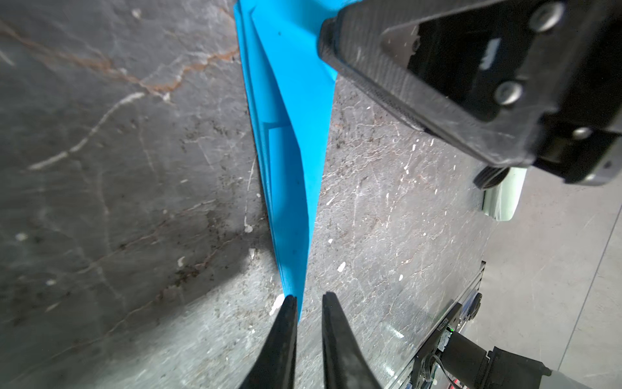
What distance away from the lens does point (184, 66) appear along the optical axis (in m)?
0.07

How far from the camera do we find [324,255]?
0.14 m

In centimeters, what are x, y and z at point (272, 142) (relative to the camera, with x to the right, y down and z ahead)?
(-1.7, -1.7, 9.7)

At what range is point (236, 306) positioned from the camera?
10.6 centimetres

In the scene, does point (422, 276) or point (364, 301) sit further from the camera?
point (422, 276)

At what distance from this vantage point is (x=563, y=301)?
0.50 meters

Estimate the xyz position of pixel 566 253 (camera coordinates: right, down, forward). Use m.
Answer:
(0.575, 0.145, 0.486)

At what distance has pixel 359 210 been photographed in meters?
0.16

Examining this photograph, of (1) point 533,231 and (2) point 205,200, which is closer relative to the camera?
(2) point 205,200

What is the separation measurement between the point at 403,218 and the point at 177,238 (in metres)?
0.18

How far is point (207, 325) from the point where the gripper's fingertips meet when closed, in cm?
4.7

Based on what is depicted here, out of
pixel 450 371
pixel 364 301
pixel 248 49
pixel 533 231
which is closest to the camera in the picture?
pixel 248 49

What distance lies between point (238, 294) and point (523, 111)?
13.4 cm

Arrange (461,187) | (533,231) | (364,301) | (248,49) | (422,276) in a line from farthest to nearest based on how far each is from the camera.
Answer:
(533,231)
(461,187)
(422,276)
(364,301)
(248,49)

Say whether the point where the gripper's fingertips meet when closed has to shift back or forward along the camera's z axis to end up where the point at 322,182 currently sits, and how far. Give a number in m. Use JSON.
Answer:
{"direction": "forward", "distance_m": 0.032}

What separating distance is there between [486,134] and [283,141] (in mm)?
80

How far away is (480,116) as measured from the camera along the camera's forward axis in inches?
3.29

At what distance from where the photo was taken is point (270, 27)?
0.282 feet

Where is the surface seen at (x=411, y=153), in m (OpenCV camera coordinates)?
(0.087, -0.025, 0.188)

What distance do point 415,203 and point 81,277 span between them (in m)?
0.23

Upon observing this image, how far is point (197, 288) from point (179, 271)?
1.2cm

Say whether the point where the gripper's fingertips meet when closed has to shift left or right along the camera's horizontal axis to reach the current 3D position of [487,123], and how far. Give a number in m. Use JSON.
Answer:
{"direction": "right", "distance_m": 0.065}

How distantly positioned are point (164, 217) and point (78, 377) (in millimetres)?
55

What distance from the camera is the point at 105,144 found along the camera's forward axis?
0.06 m

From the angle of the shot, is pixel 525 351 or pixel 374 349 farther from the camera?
pixel 525 351

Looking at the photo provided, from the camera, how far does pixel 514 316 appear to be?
563 mm

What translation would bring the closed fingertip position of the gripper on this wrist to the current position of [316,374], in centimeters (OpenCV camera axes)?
(0.5, 8.4, 7.0)
